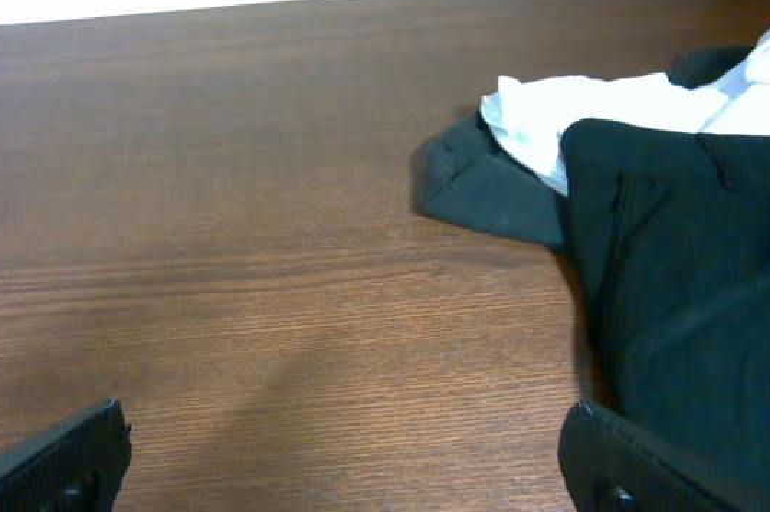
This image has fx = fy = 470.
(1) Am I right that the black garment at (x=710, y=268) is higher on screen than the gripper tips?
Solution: Yes
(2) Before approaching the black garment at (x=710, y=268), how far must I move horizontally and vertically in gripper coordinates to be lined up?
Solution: Right 18.7 cm and down 3.5 cm
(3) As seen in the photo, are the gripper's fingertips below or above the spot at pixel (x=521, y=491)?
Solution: Above
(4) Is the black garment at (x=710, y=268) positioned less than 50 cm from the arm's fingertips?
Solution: Yes
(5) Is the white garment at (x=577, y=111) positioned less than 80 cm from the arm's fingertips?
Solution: Yes
